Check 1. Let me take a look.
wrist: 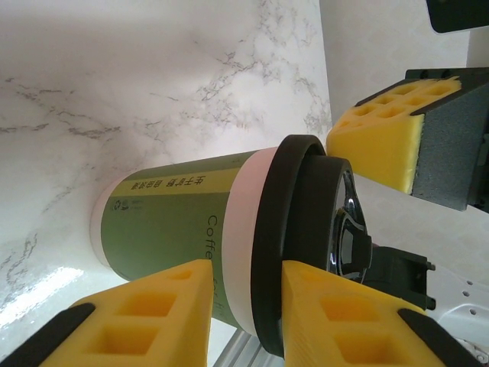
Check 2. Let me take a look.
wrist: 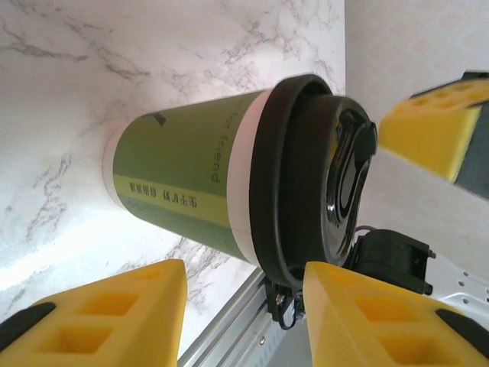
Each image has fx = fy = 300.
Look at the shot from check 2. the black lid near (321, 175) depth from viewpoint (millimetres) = 93
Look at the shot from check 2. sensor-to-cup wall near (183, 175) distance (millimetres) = 119
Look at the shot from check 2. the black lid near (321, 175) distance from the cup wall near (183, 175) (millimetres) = 55
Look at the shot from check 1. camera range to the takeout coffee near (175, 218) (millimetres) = 118
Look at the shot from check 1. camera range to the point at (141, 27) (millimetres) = 185
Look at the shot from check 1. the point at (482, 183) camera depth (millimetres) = 139
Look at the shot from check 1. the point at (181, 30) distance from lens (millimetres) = 215
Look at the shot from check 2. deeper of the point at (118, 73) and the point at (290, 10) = point at (290, 10)
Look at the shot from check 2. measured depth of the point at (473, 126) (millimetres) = 129
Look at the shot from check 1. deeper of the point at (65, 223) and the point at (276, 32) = point at (276, 32)
